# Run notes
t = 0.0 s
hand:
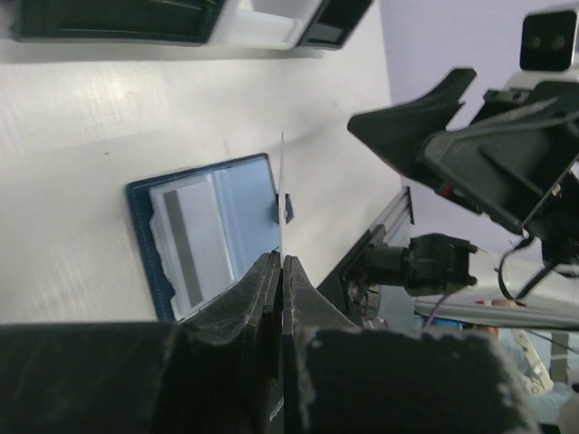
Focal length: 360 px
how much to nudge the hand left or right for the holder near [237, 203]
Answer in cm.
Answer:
4.5 cm left
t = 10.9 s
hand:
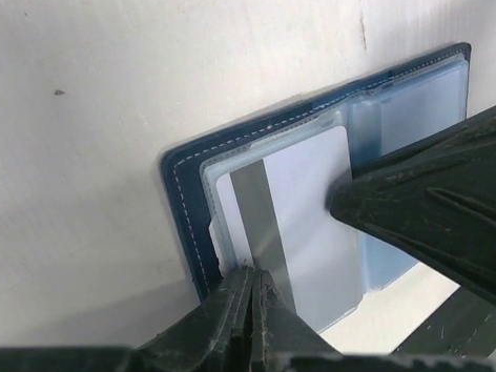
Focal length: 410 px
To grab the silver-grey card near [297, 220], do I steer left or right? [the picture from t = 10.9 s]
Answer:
right
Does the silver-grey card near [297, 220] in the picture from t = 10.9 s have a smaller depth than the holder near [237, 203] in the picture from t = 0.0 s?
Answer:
yep
